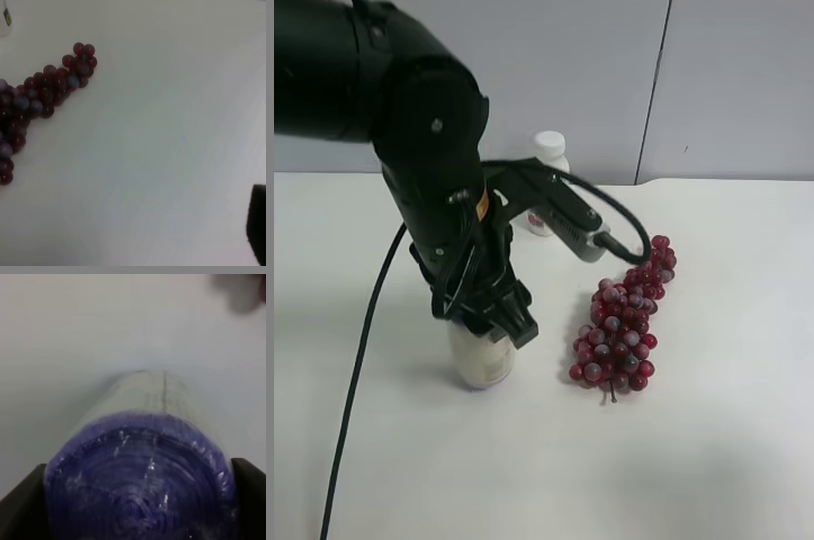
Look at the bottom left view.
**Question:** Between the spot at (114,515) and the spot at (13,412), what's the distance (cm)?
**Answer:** 16.8 cm

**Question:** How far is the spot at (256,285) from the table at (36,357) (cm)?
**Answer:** 14.5 cm

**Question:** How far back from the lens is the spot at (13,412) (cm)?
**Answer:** 23.9 cm

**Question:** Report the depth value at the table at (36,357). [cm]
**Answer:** 22.7 cm

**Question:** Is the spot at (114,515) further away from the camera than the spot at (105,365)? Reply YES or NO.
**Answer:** NO

